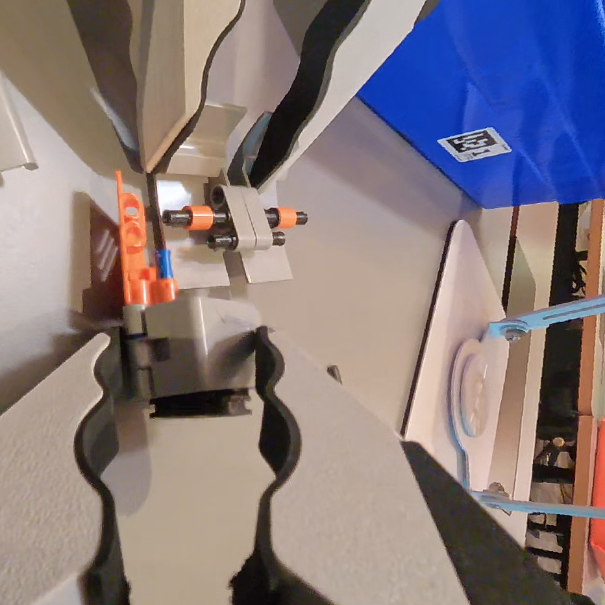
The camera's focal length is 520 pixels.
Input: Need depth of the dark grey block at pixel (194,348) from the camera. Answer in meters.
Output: around 0.129 meters
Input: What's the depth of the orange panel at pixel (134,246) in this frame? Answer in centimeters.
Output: around 14.3 centimeters
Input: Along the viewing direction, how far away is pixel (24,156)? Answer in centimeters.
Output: around 11.5 centimeters
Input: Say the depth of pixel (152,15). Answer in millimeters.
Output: around 140 millimeters
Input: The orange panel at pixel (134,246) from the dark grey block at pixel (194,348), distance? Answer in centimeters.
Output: around 3.7 centimeters
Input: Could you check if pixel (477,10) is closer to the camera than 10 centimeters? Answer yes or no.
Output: no
